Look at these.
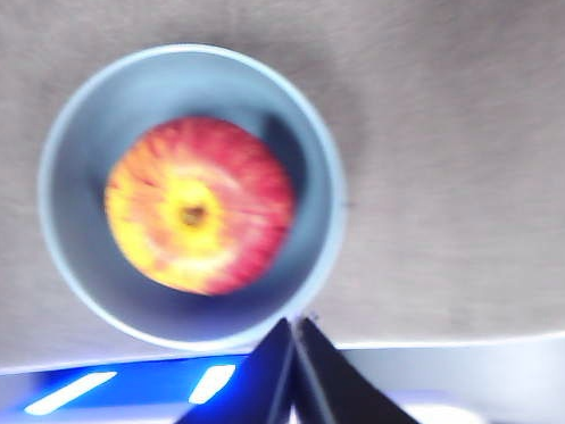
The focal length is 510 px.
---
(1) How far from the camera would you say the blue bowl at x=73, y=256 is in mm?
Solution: 219
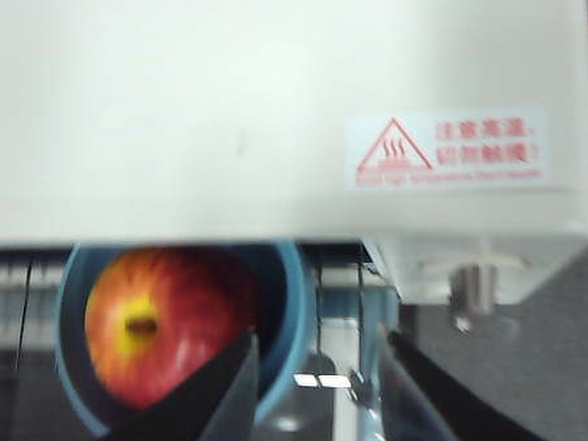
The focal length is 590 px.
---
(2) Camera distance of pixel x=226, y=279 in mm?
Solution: 254
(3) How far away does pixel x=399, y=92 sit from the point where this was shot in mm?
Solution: 177
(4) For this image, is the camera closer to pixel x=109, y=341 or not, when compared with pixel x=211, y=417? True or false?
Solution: False
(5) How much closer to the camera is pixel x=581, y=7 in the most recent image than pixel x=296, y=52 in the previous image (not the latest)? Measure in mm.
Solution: 91
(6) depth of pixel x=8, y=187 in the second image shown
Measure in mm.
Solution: 201
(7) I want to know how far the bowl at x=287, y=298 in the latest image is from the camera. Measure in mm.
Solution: 253
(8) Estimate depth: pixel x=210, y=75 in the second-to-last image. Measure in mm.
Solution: 231
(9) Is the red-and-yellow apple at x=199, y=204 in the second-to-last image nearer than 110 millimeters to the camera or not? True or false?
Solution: False
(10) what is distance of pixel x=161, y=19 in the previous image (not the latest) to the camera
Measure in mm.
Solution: 269
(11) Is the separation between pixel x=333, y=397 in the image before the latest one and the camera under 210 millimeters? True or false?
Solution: True
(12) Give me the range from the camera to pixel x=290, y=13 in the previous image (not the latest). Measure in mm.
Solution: 264
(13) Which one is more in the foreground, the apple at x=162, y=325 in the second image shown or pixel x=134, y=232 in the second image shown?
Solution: pixel x=134, y=232 in the second image shown
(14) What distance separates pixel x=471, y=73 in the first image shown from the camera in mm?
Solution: 259
